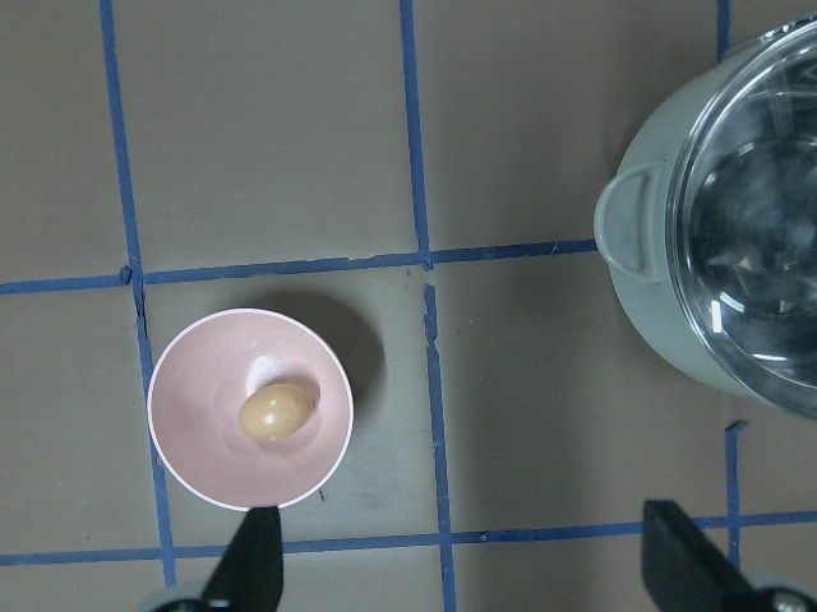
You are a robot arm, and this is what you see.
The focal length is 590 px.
Answer right or left: where is the lid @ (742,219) relative to the egg in the photo?
right

Ignoring horizontal offset, is the lid down or up from the egg in the frame?
up

